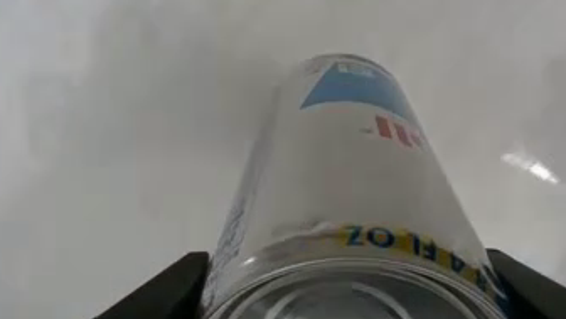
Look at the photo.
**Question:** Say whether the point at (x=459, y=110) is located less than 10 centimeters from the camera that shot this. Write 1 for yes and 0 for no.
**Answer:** 0

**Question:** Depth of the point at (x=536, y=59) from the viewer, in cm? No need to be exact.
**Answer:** Around 26 centimeters.

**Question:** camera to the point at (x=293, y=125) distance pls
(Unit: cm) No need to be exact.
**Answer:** Around 13 centimeters.

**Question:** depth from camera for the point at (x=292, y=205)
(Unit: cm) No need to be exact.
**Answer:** Around 9 centimeters.

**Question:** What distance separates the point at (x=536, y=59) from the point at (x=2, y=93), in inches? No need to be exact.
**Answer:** Around 9 inches.

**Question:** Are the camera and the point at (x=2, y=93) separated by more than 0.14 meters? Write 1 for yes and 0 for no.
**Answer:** 1

